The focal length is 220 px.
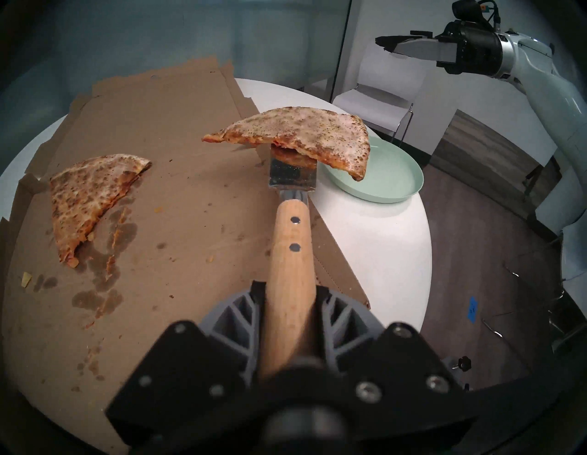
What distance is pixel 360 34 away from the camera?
1420 millimetres

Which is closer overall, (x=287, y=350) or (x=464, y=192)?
(x=287, y=350)

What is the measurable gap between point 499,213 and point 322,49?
6.150ft

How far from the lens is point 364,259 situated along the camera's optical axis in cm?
27.4

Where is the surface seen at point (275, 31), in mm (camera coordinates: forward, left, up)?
(1010, 85, 996)

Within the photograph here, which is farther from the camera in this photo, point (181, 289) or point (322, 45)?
point (322, 45)

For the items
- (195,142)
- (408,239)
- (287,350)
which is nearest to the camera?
(287,350)

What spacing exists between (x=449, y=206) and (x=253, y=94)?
5.266ft

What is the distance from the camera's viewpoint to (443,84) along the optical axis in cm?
135.6

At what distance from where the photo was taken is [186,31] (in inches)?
26.83

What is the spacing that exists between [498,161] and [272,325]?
2.93m

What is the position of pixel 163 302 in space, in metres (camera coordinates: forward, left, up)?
(0.212, 0.130, -0.077)

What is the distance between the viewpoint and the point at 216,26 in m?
0.76

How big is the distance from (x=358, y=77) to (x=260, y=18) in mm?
1041

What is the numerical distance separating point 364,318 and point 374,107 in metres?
1.65

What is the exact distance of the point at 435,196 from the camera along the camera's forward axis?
1.58m

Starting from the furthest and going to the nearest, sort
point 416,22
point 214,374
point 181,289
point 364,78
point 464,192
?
point 464,192 > point 364,78 > point 416,22 > point 181,289 > point 214,374

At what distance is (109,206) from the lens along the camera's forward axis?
0.907 feet

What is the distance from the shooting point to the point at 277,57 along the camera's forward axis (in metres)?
1.13

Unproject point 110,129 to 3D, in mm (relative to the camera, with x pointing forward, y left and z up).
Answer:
(407, 385, 206)

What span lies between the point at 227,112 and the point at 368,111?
3.899 feet

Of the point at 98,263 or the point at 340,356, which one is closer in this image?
the point at 340,356

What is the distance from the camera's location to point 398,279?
0.26 meters
